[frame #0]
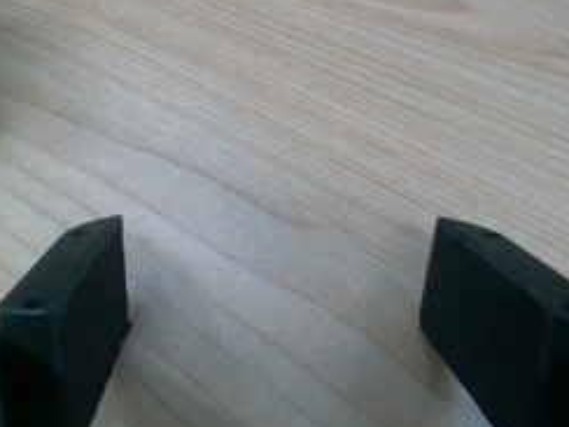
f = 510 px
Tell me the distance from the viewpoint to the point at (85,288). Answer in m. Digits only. 0.069
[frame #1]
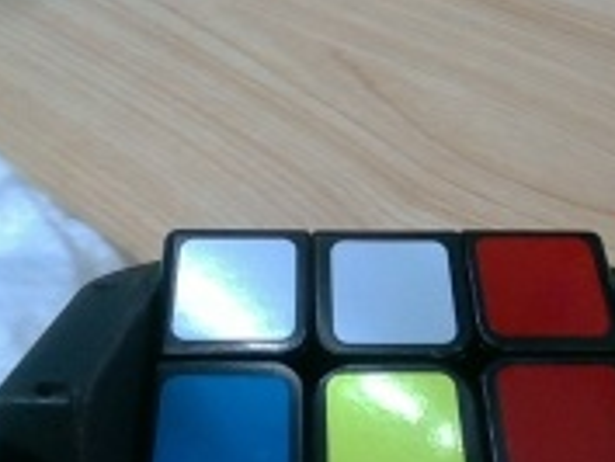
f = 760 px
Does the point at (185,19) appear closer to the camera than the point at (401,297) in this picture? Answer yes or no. No
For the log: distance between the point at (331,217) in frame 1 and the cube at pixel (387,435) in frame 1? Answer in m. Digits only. 0.095
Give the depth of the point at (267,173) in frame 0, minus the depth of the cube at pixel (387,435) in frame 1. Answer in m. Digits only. 0.045
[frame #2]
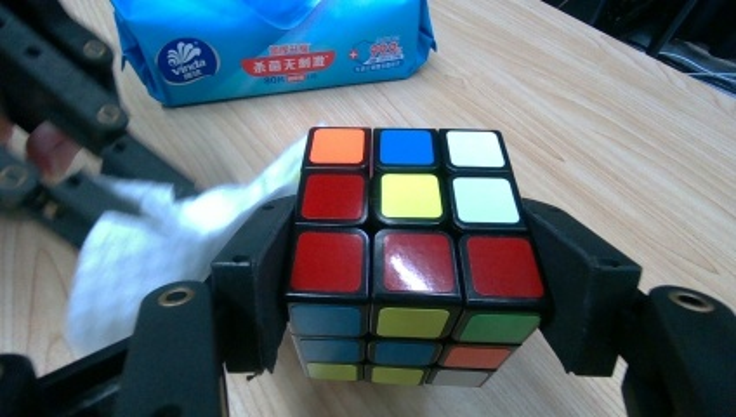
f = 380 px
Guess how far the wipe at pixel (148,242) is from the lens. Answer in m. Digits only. 0.099
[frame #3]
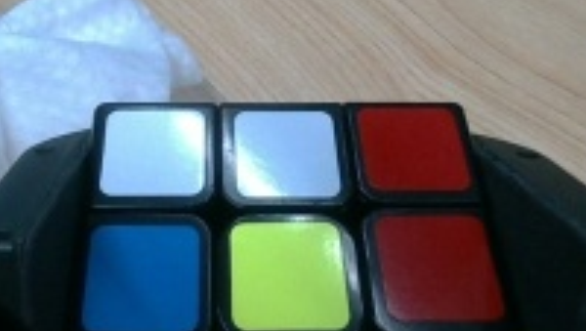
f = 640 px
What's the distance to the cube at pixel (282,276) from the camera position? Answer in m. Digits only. 0.081
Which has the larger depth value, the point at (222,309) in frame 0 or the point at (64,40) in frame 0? point at (64,40) in frame 0
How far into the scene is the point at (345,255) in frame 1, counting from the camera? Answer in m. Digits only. 0.096
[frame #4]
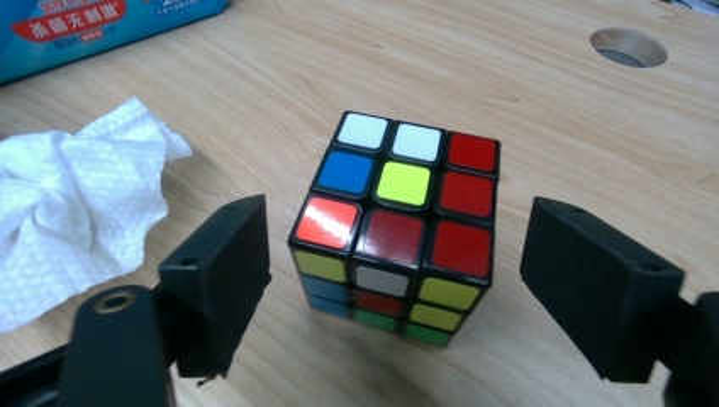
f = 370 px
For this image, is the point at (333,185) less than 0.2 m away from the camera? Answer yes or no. Yes
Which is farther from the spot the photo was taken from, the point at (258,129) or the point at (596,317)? point at (258,129)
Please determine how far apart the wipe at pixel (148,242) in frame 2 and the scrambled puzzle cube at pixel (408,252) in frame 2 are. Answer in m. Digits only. 0.070
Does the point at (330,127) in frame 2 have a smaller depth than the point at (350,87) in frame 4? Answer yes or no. Yes
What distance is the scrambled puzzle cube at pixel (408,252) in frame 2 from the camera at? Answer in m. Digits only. 0.075
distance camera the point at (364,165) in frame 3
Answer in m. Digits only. 0.091
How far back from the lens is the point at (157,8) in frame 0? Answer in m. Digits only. 0.154
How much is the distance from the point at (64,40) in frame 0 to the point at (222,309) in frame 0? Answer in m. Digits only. 0.095
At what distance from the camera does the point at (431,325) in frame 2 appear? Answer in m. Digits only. 0.076
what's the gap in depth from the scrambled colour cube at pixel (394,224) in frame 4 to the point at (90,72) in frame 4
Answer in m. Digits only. 0.145
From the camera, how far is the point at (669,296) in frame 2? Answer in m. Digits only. 0.061
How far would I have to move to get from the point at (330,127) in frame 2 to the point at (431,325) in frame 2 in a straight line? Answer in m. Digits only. 0.054
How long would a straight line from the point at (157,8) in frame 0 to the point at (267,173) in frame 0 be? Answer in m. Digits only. 0.070
